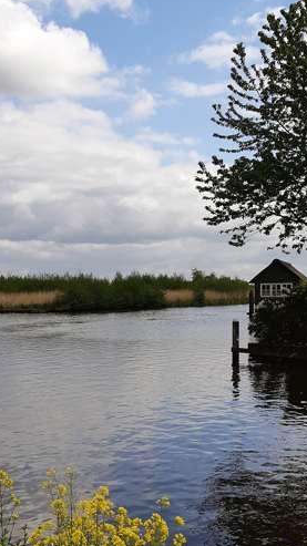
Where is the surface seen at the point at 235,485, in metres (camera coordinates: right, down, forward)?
(1.16, 3.01, 9.30)

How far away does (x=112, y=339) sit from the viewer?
34.2 m

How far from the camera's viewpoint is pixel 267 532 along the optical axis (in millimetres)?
7493

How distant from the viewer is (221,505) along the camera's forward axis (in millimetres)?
8409

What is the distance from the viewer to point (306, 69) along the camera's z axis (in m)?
28.5

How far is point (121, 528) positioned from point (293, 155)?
26.8 m

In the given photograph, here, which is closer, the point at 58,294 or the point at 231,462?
the point at 231,462

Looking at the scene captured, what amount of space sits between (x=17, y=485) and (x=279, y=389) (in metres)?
10.7

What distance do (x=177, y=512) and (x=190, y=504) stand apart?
35 centimetres

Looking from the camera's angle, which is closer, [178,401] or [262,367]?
[178,401]

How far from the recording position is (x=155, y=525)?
408cm

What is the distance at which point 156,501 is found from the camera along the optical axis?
8491 mm

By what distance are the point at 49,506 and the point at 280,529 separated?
2.84 metres

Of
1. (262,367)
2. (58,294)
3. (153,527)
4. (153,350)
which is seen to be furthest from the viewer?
(58,294)

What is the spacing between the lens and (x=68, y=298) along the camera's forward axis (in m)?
67.8

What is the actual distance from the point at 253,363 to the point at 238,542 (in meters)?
17.4

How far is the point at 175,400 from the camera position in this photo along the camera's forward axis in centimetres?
1646

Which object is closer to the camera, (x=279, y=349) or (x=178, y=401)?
(x=178, y=401)

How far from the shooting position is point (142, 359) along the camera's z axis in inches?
992

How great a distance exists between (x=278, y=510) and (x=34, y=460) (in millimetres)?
4277

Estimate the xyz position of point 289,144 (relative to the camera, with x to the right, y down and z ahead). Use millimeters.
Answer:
(5826, -5463, 29259)

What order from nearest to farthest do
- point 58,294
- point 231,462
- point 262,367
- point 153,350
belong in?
point 231,462 < point 262,367 < point 153,350 < point 58,294

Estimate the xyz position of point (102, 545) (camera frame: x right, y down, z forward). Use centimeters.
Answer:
(-32, 171, 408)
